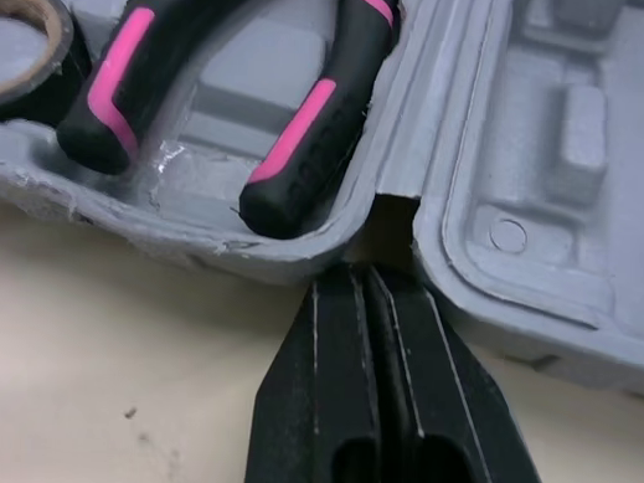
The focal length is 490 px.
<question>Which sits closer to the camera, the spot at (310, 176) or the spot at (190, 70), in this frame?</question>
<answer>The spot at (310, 176).</answer>
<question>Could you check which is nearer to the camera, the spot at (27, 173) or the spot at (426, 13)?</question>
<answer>The spot at (27, 173).</answer>
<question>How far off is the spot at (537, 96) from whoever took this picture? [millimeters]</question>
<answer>Roughly 114mm.</answer>
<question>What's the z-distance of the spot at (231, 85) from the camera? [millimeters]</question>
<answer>Roughly 107mm.</answer>
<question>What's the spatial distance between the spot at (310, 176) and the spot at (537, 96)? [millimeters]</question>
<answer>Roughly 63mm.</answer>
